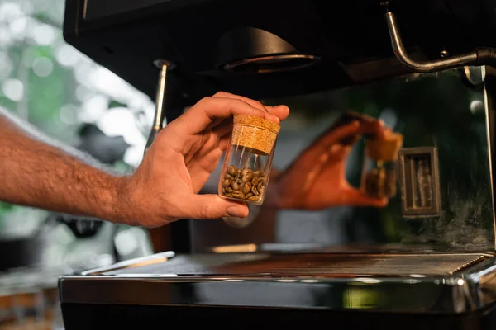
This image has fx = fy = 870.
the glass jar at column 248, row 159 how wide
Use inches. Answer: Around 1.5 in, I'd say.
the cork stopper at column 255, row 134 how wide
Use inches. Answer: Around 1.4 in, I'd say.
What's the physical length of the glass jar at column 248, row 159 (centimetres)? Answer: Roughly 7.2 cm.
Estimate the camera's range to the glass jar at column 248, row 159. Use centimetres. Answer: Roughly 73.7 cm from the viewpoint.
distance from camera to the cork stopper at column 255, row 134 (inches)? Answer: About 28.5 in.
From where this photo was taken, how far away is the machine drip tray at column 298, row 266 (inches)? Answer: Somewhere near 29.6 in.
